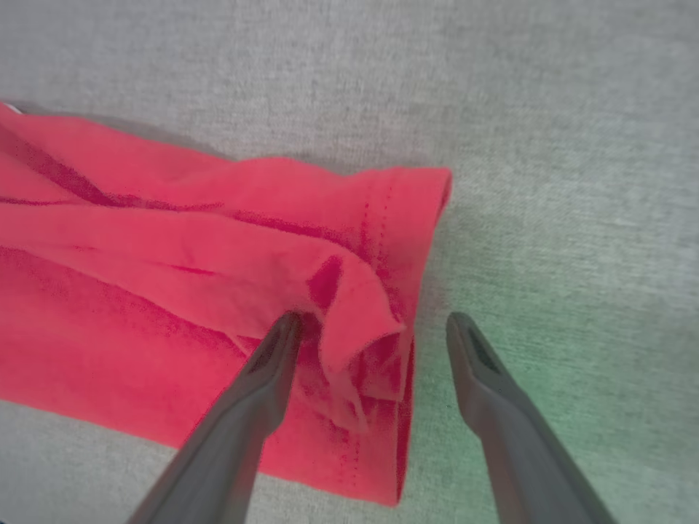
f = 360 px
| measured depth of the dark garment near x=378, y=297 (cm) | not in view |
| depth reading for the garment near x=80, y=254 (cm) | 12 |
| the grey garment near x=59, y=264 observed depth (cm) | not in frame |
